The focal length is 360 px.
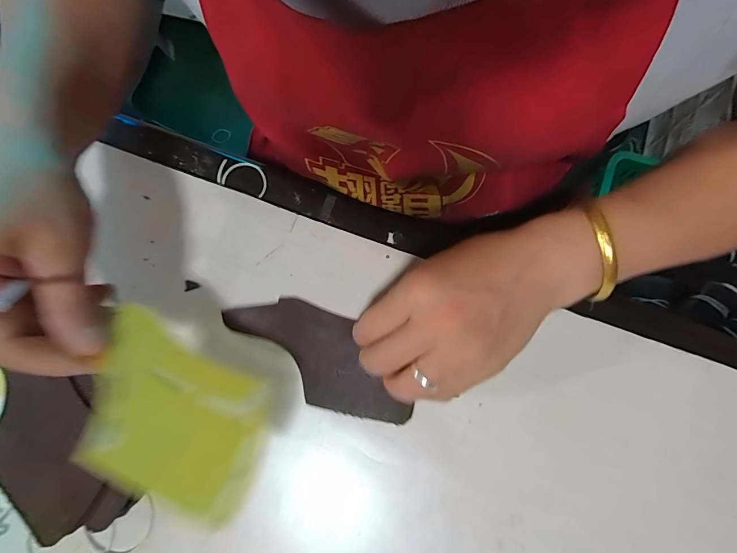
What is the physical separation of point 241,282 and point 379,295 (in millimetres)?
108

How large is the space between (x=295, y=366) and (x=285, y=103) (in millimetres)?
173

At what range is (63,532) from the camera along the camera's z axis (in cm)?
21.7

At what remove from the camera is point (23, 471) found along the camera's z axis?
223 millimetres

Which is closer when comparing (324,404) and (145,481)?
(145,481)

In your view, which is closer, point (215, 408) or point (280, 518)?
point (215, 408)

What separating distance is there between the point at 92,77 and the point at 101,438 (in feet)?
0.731

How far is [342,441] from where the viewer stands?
254 millimetres

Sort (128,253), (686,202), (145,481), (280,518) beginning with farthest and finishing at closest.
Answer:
(128,253)
(280,518)
(686,202)
(145,481)

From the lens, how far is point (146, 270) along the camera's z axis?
28.2 cm

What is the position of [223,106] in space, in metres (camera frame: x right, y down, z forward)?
(-0.456, -0.531, 1.144)

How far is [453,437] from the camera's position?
0.255m

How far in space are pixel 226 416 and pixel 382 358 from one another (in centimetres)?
9.3

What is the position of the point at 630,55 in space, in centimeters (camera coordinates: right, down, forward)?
(10.4, -8.8, 14.9)

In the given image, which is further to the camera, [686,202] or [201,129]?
[201,129]

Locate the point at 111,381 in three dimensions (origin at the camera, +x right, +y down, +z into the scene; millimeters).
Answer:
(-135, 55, 186)

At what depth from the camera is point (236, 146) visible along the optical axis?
1190mm

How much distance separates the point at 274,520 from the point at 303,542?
24mm

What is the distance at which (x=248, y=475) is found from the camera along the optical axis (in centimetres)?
19.0

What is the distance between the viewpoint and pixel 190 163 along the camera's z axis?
31.1 cm

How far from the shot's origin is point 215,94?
1.122 metres

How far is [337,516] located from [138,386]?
157mm

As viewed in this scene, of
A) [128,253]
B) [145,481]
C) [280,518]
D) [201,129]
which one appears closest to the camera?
[145,481]
